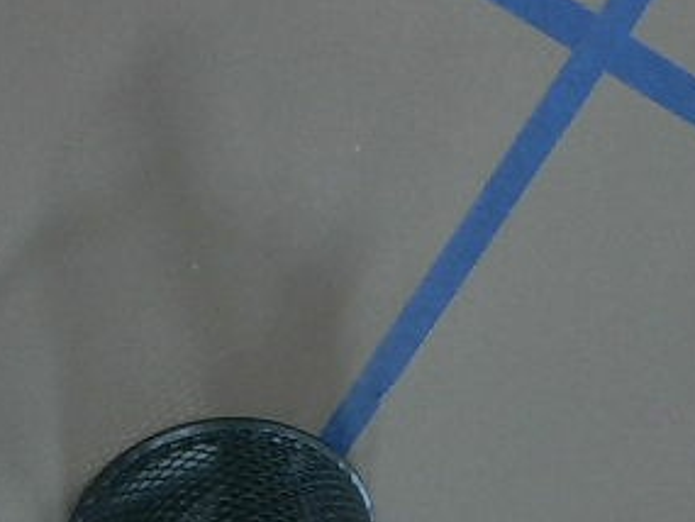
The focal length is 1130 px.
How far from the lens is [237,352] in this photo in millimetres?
283

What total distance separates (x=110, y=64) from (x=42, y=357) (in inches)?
2.93

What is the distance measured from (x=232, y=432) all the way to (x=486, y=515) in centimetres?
8.0

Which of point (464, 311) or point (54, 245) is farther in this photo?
point (464, 311)

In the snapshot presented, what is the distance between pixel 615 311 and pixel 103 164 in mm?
139

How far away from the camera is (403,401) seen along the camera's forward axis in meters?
0.30

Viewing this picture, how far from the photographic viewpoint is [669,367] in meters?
0.32

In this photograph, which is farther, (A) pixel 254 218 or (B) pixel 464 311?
(B) pixel 464 311

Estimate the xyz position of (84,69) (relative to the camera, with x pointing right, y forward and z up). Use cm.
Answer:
(-5.8, 24.6, 4.2)

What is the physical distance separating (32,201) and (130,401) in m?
0.06

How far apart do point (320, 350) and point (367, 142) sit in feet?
0.18

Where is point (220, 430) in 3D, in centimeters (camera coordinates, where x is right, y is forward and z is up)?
(-3.2, 28.9, -4.3)

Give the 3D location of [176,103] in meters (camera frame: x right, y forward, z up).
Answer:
(-0.039, 0.253, 0.036)

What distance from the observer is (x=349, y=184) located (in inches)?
10.68

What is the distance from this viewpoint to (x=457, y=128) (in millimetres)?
272

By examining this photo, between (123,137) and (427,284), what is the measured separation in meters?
0.09

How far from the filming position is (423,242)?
0.926 ft

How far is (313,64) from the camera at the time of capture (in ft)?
0.84

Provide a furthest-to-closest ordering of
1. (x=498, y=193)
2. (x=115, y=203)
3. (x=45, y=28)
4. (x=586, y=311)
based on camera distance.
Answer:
(x=586, y=311)
(x=498, y=193)
(x=115, y=203)
(x=45, y=28)

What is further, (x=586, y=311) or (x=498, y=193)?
(x=586, y=311)

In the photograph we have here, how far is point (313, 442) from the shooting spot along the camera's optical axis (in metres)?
0.29

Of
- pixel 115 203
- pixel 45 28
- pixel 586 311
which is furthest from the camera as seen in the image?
pixel 586 311

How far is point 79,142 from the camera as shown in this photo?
25.2cm
